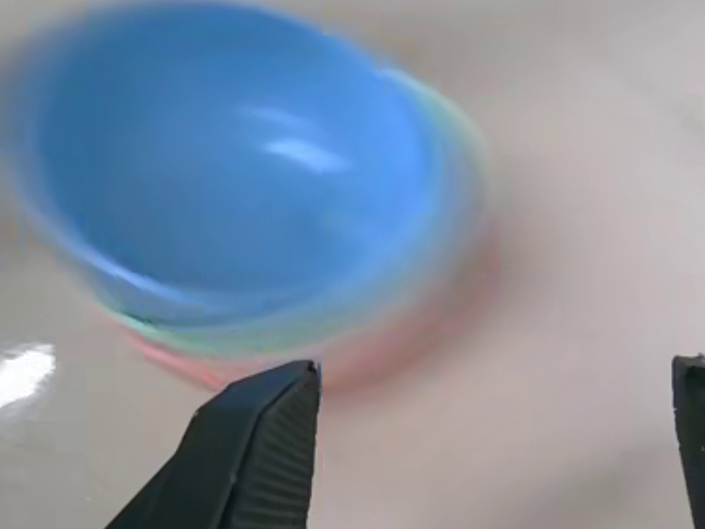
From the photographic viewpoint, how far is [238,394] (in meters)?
0.084

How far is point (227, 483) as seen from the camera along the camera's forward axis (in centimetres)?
6.8

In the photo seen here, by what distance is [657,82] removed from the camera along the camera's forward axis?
1.181 feet

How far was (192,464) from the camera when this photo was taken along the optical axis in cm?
7.1
